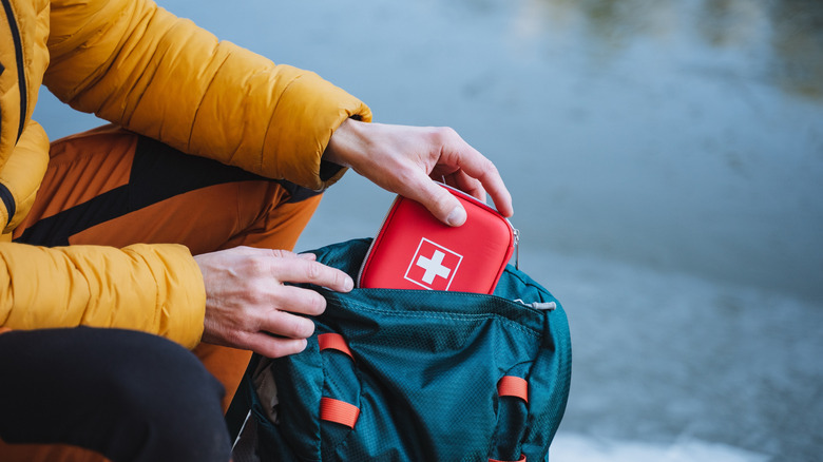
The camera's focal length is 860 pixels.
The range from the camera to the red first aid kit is 0.773m.
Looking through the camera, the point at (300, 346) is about 0.718m away.
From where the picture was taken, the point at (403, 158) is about 0.783m away.
